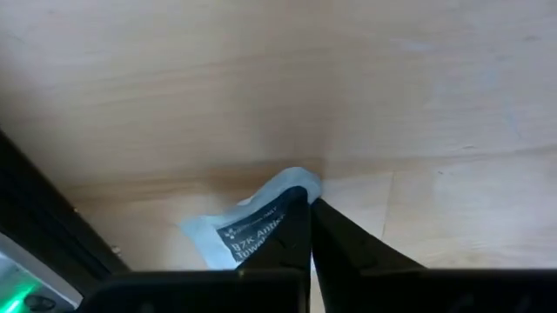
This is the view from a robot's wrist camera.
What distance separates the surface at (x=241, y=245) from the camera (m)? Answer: 0.119
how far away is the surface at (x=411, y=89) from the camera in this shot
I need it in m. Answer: 0.080
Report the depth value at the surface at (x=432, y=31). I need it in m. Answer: 0.070
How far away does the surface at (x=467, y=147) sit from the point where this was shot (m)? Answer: 0.093
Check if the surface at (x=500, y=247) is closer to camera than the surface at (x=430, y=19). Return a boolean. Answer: false
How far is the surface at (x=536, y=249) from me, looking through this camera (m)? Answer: 0.131
